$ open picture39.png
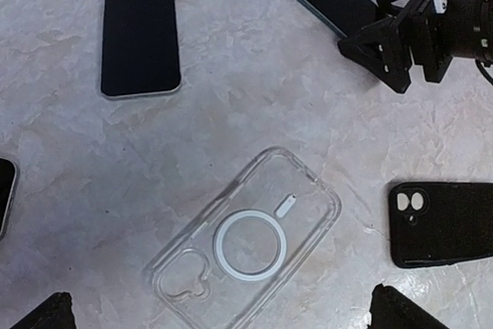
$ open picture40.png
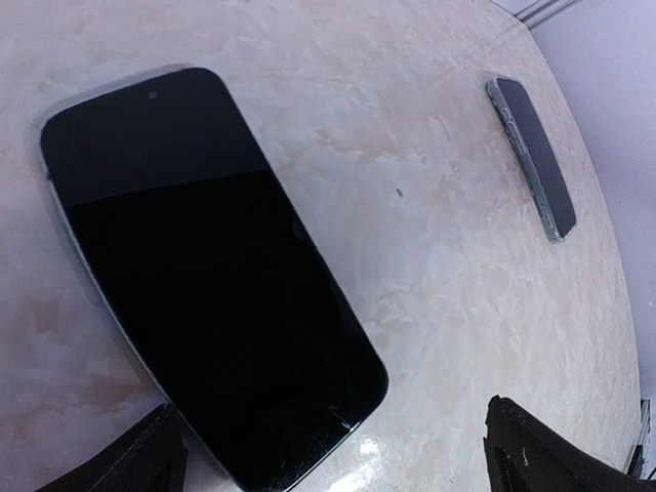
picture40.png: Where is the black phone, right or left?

left

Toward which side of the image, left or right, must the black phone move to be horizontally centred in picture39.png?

left

